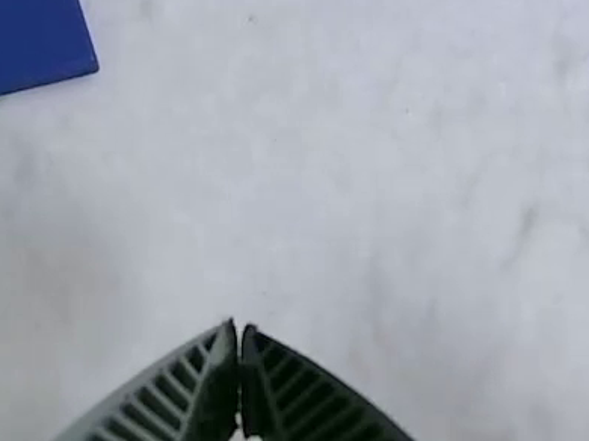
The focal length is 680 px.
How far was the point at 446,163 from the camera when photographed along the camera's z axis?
18.5cm

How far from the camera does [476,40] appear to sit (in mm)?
193

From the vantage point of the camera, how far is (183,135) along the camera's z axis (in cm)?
17.5

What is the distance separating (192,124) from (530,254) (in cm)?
9.6

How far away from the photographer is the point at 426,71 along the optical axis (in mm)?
189

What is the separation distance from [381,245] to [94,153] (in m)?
0.08

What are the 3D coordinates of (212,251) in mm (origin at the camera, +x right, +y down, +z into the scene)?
(-21, 8, 171)

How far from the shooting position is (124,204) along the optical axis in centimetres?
17.0

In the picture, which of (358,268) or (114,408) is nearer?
(114,408)

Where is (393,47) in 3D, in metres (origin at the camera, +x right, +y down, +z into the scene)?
(0.027, -0.047, 0.188)

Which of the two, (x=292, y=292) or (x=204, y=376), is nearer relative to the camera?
(x=204, y=376)

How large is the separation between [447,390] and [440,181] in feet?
0.18

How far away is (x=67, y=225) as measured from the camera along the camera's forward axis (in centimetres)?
16.7

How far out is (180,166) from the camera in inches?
6.83

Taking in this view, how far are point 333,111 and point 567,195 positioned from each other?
68 mm

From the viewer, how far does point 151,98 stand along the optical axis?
17.5 cm

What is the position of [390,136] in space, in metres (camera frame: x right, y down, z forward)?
(0.026, -0.023, 0.184)

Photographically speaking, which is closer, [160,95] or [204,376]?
[204,376]

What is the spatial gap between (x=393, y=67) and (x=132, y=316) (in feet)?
0.31

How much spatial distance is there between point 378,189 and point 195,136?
0.164 feet

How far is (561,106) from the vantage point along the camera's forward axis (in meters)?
0.19
